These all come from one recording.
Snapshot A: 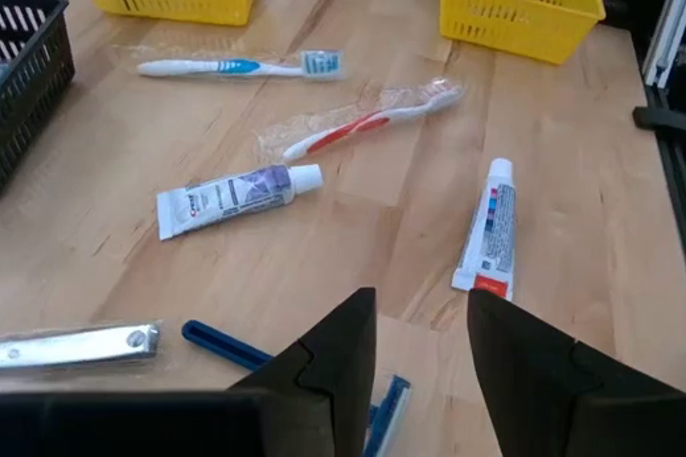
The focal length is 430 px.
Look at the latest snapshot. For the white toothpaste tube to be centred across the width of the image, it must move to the right.
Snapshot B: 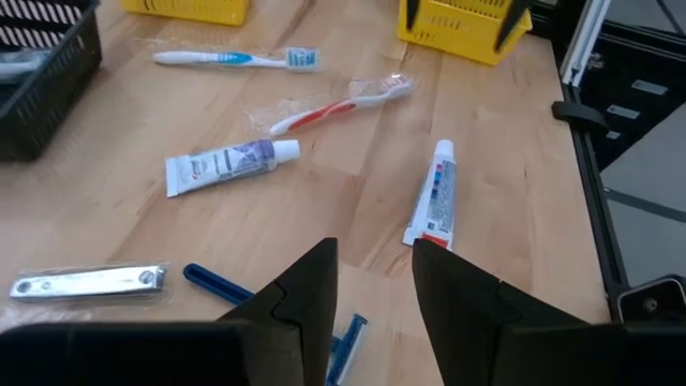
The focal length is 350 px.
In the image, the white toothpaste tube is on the left.
